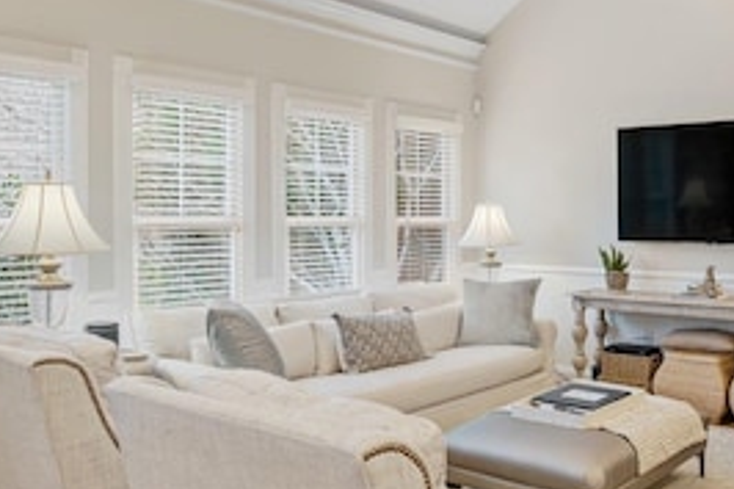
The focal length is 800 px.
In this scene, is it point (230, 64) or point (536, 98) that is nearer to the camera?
point (230, 64)

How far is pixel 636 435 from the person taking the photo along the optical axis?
3.31 metres

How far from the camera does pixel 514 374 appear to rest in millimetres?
5022

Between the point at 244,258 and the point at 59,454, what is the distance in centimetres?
337

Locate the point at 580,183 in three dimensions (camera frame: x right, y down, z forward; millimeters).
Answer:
(1745, -493, 6262)

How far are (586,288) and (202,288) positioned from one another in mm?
2973

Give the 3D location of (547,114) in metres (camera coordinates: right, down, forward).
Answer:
(1.52, -1.08, 6.45)

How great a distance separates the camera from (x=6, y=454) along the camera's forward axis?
204 cm

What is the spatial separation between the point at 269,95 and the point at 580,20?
261cm

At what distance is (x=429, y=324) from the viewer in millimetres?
5218

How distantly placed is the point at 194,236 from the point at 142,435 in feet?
11.6

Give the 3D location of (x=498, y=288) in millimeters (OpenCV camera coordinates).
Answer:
(911, 296, 5350)

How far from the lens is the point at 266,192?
532 cm

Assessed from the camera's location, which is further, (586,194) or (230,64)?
(586,194)

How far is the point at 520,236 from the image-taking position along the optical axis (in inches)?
263

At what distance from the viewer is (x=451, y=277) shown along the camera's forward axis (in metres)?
6.72

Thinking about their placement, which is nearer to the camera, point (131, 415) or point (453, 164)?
point (131, 415)

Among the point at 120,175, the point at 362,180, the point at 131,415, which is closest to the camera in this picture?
the point at 131,415

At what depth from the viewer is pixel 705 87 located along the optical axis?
215 inches

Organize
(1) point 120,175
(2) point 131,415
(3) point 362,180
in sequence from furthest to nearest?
1. (3) point 362,180
2. (1) point 120,175
3. (2) point 131,415

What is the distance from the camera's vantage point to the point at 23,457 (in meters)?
1.98

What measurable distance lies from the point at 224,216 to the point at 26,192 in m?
1.54

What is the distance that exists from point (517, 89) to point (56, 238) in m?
4.17
